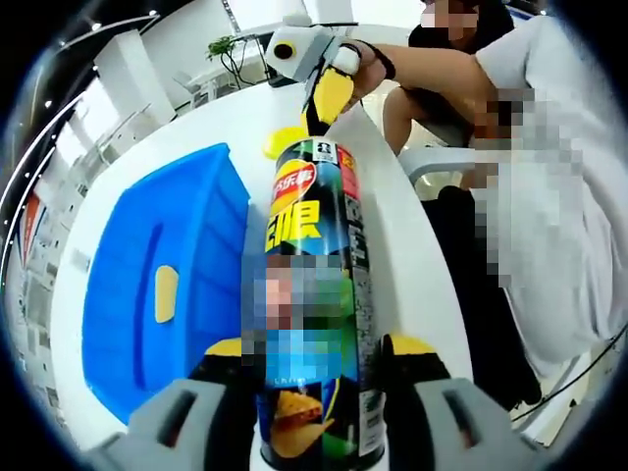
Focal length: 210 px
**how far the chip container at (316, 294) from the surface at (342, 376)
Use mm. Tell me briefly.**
Estimated: 35 mm.

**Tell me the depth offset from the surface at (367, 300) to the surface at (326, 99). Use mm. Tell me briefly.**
by 38 mm

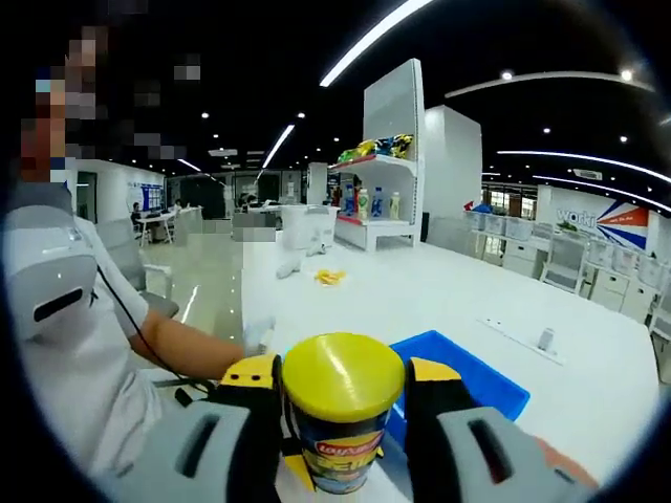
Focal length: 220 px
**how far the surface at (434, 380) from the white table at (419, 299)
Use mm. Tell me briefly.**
Estimated: 615 mm.

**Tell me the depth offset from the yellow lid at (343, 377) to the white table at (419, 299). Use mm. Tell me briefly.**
by 564 mm

